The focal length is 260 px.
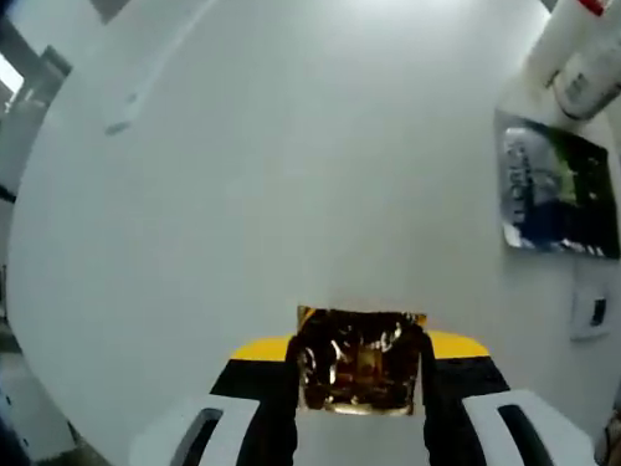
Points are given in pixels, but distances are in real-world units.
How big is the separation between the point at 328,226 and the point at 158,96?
253 mm

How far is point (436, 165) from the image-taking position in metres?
0.163

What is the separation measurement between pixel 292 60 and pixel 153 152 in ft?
0.520

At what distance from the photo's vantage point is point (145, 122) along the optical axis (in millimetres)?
231

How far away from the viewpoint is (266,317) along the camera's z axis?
164mm

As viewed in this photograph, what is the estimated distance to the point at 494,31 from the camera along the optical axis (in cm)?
18.0

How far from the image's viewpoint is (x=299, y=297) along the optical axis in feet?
0.534

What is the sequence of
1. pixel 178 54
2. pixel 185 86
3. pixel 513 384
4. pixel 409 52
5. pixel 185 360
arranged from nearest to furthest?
pixel 513 384, pixel 185 360, pixel 409 52, pixel 185 86, pixel 178 54

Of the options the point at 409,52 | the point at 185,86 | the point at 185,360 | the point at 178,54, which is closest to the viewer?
the point at 185,360

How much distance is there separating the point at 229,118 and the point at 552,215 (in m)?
0.272

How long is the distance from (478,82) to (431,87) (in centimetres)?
5.0

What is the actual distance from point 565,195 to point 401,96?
6.25 inches

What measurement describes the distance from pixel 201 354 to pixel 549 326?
0.833 feet

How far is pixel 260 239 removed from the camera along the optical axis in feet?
0.577

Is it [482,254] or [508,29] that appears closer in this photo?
[482,254]

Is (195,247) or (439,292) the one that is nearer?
(439,292)

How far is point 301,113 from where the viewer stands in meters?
0.192

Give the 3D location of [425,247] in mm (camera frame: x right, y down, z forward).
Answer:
(71, 10, 154)

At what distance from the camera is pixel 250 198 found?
18.4 cm

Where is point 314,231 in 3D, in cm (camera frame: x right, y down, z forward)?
(0.3, -0.1, 17.0)

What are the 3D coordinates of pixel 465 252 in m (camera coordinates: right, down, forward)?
(0.098, 0.014, 0.148)

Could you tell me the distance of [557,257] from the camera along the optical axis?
0.130 metres

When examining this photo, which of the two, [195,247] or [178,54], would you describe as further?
[178,54]
